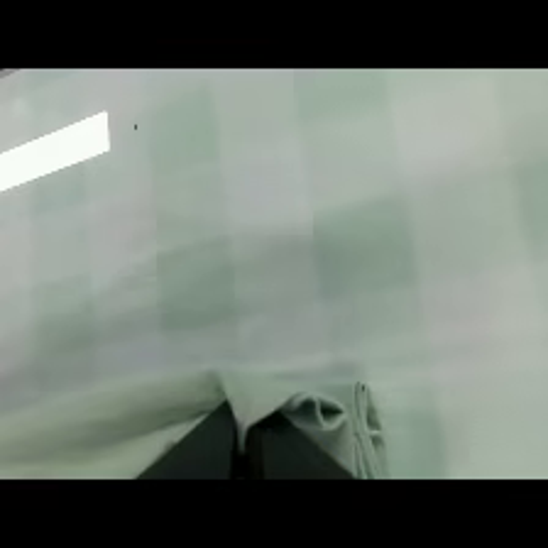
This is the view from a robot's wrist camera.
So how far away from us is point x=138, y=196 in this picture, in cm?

27.6

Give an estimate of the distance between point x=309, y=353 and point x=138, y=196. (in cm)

11.7

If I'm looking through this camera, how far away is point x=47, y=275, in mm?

291

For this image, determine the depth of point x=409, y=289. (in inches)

8.5

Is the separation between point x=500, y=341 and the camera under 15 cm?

no

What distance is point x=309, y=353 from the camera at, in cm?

22.9

